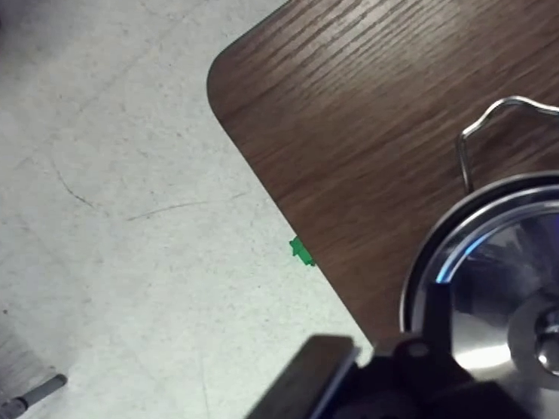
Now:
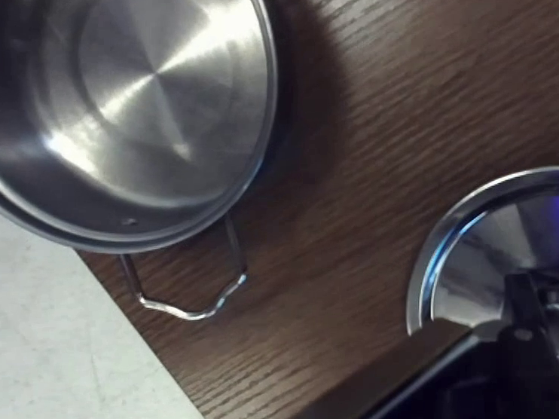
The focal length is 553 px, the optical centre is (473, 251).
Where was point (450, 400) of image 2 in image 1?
on the gripper
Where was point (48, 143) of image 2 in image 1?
hidden
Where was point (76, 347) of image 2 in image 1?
[190, 376]
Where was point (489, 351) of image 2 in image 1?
on the gripper
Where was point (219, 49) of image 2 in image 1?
out of view
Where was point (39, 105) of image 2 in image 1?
hidden
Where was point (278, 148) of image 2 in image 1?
out of view
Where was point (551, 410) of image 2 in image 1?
on the gripper
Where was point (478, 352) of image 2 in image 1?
on the gripper
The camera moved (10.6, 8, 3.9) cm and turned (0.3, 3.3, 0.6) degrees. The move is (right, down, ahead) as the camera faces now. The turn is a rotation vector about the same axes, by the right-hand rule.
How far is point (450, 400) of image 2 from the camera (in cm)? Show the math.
In image 1: it moves with the camera, so can't triangulate
Depth ≈ 11.3 cm
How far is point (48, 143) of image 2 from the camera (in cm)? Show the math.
In image 1: hidden, so can't triangulate
Depth ≈ 17.4 cm
